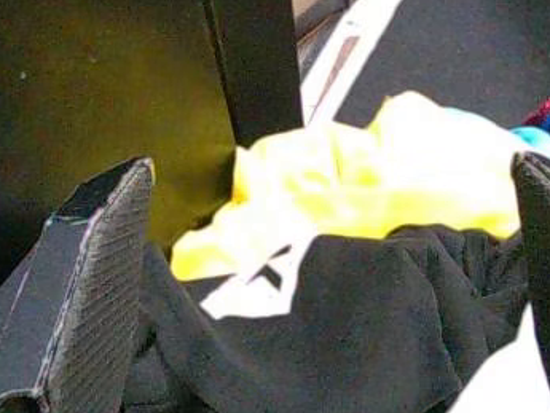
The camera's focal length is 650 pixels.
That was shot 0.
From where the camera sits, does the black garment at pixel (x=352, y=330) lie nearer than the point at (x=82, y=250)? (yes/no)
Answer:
No
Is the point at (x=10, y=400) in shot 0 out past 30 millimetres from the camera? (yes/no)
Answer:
Yes
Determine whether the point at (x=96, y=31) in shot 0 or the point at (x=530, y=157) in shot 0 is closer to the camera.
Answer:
It's the point at (x=530, y=157) in shot 0.
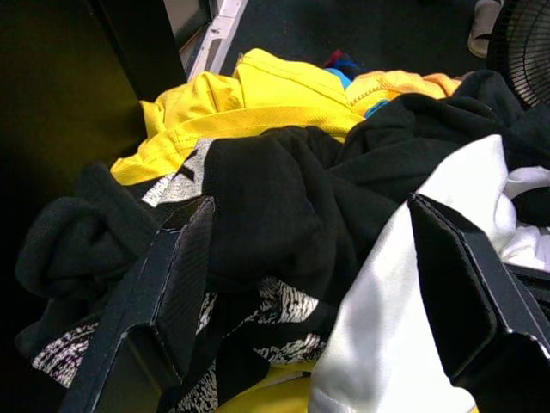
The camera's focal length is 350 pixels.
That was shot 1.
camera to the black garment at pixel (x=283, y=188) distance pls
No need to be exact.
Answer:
The black garment at pixel (x=283, y=188) sits about 149 millimetres away.
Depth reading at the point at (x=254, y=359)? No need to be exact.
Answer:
Close to 168 millimetres.
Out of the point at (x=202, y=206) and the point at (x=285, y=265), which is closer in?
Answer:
Pretty sure it's the point at (x=202, y=206).
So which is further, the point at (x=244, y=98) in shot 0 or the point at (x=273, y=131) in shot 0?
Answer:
The point at (x=273, y=131) in shot 0 is deeper.
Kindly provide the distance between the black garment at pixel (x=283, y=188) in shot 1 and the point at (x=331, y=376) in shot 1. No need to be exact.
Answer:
Around 77 millimetres.
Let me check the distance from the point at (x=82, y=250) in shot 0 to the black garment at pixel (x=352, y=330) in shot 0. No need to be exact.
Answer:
Around 140 millimetres.
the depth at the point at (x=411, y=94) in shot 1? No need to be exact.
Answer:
Close to 208 millimetres.
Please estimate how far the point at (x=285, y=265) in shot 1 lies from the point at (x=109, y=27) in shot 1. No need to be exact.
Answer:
204 millimetres or so.
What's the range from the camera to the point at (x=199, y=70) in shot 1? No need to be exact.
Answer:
972 millimetres, roughly.
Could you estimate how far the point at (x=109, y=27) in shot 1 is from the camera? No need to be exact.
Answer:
235 millimetres or so.
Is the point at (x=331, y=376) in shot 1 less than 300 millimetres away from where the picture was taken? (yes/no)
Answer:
Yes
